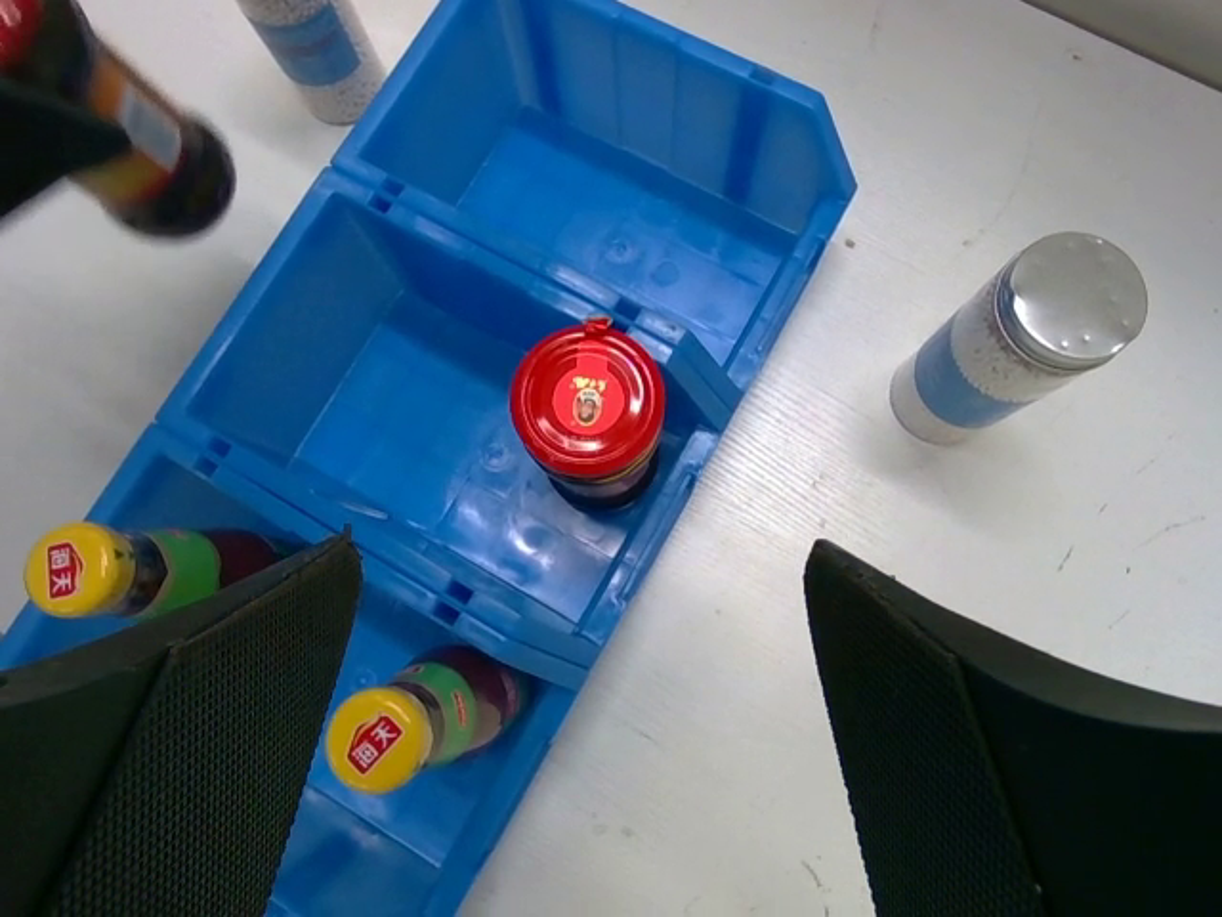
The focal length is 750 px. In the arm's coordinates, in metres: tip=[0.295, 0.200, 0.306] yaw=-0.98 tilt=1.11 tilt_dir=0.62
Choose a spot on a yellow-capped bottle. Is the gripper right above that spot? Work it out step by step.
Yellow-capped bottle: pixel (77, 568)
Where the gripper would land: (623, 605)
Error right in the picture: about -0.184 m
Error up in the picture: about 0.004 m
Picture right, in the arm's axes = (cos(yaw), sin(yaw)) = (cos(-0.98), sin(-0.98)) = (0.557, -0.830)
Picture up, in the arm's axes = (-sin(yaw), cos(yaw)) = (0.830, 0.557)
Move = error right * picture right + error up * picture up = -0.184 * (0.557, -0.830) + 0.004 * (0.830, 0.557) = (-0.099, 0.155) m
Goal = tip + move = (0.295, 0.200) + (-0.099, 0.155) = (0.196, 0.355) m
Distance to move = sqrt((-0.099)^2 + 0.155^2) = 0.184 m
Lined up (within 0.02 m)? 0.184 >= 0.02, so no
